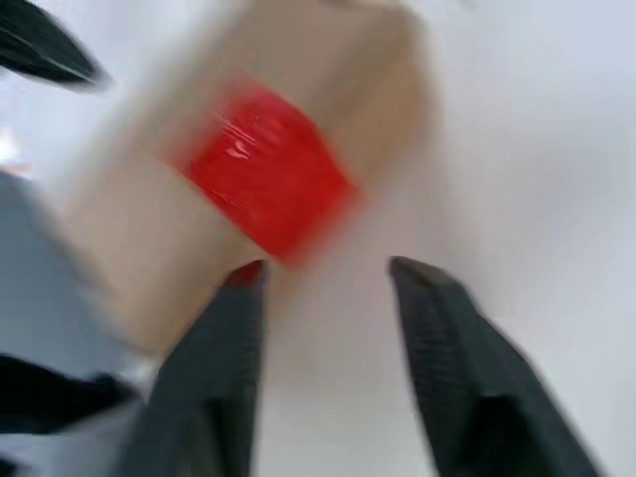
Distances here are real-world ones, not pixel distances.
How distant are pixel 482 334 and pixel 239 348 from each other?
4.0 cm

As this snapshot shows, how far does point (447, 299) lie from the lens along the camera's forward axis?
7.1cm

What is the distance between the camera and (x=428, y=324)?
0.073 m

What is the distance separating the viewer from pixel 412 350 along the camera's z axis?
0.083 m

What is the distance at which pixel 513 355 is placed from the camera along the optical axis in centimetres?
6.3

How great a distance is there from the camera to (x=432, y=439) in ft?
0.239

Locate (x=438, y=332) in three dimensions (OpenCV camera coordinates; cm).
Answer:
(2.3, 1.7, 6.9)

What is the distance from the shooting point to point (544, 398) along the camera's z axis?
5.9 centimetres

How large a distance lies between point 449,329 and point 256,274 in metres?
0.040

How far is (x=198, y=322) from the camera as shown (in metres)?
0.068

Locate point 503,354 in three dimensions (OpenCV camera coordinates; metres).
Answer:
(0.032, 0.019, 0.063)

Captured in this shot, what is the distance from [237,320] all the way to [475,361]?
0.040 metres

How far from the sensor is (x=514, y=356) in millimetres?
63

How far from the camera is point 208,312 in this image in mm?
70

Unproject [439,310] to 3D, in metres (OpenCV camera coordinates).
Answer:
(0.023, 0.013, 0.070)
